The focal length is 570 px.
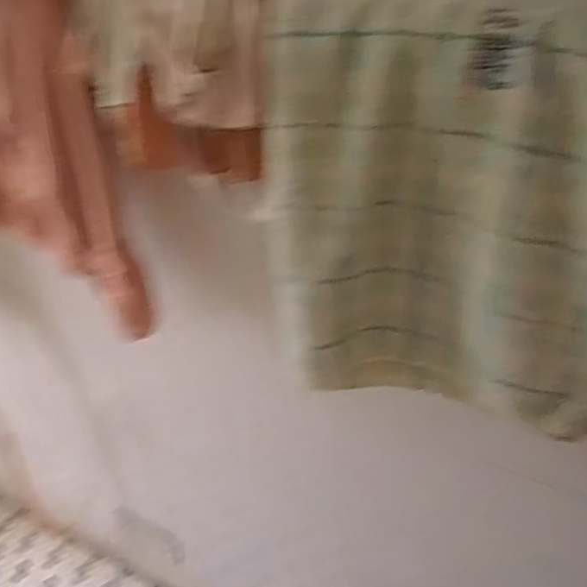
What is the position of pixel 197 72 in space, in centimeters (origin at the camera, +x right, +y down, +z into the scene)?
(-7.8, -18.2, 46.5)

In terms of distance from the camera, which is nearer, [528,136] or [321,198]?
[528,136]

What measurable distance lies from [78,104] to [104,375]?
0.69 meters

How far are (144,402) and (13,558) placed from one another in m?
0.71

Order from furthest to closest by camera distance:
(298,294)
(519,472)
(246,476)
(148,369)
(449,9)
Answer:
(246,476), (148,369), (519,472), (298,294), (449,9)

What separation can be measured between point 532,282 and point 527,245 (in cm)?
3.2

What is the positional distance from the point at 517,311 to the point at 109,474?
1.11 metres

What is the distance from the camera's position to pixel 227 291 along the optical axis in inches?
42.04

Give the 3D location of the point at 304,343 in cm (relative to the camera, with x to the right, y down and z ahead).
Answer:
(1.2, 4.7, 55.3)

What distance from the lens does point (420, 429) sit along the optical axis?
1055mm

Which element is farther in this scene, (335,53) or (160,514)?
(160,514)

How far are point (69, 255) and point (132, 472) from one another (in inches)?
28.78

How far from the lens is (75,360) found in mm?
1139

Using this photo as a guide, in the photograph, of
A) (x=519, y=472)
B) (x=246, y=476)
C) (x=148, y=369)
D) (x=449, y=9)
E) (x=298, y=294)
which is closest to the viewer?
(x=449, y=9)

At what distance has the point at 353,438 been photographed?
116.5 cm

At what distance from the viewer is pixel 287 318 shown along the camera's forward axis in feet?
1.80

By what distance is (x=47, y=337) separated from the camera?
3.606ft

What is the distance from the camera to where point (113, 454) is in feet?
4.24

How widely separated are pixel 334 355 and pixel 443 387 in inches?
4.33

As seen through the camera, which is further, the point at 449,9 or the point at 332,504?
the point at 332,504

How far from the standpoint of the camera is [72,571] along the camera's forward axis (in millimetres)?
1539

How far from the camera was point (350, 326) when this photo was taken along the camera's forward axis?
55.1 cm

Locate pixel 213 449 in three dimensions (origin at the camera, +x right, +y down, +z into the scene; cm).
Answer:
(-17.0, 33.7, 129.6)
